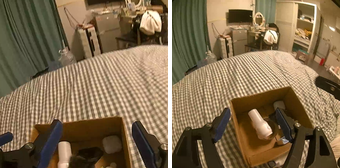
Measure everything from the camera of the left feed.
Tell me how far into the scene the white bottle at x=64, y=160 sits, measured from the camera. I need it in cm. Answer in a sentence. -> The white bottle at x=64, y=160 is at a depth of 22.7 centimeters.
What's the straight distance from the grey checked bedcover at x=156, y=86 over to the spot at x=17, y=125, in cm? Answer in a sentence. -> distance from the grey checked bedcover at x=156, y=86 to the spot at x=17, y=125 is roughly 60.5 centimeters
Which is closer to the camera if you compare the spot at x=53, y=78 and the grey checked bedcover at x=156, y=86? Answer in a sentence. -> Weighing the spot at x=53, y=78 against the grey checked bedcover at x=156, y=86 for camera distance, the nearer is the grey checked bedcover at x=156, y=86.
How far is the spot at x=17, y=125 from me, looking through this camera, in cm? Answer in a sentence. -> The spot at x=17, y=125 has a depth from the camera of 45.8 centimeters.
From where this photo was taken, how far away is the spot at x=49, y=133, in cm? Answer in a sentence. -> The spot at x=49, y=133 sits 9.8 centimeters from the camera.
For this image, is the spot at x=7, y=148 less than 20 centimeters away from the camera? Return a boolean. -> false
